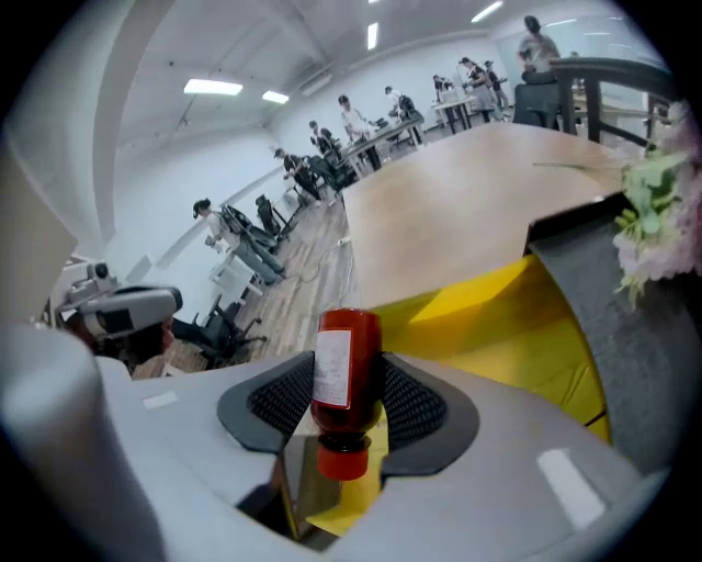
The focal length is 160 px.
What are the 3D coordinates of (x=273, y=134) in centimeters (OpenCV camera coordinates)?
(-257.6, -479.5, 431.2)

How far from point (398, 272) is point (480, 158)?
1.314ft

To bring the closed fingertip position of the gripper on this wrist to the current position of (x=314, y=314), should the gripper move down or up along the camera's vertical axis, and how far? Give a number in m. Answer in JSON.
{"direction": "down", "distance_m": 0.314}

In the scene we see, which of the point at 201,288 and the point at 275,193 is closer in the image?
the point at 201,288

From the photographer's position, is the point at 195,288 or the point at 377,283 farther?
the point at 195,288

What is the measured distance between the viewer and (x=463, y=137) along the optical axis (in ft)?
1.48

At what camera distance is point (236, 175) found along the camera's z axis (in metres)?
3.18

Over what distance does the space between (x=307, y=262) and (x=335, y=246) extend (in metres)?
0.47

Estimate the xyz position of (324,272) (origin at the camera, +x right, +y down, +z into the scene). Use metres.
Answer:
(-0.297, -0.035, 1.904)

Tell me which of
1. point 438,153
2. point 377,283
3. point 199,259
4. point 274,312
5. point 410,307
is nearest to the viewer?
point 410,307

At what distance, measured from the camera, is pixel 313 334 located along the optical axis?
4.495 ft

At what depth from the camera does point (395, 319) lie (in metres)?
0.18

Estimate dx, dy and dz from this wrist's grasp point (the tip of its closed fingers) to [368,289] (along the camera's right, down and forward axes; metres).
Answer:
(0.034, -0.033, 0.136)

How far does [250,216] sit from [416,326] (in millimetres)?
4331

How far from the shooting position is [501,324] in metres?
0.13

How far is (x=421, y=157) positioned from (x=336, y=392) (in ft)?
2.26

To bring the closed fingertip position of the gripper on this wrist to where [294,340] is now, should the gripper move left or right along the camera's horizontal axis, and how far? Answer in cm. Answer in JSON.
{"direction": "left", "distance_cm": 50.3}

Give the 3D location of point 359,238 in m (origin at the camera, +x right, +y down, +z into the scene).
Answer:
(0.021, -0.080, 0.351)

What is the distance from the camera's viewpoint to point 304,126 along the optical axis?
4.26 m

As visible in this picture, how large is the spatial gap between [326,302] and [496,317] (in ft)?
4.84

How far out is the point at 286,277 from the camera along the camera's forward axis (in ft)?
7.82

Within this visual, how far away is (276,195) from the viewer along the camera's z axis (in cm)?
444.0

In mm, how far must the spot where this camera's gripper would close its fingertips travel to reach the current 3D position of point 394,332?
102

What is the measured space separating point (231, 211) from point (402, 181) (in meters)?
2.52

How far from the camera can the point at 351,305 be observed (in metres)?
1.35

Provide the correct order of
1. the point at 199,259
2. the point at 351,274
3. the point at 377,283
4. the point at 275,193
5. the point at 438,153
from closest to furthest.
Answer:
the point at 377,283
the point at 438,153
the point at 351,274
the point at 199,259
the point at 275,193

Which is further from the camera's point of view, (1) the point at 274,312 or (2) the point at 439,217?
(1) the point at 274,312
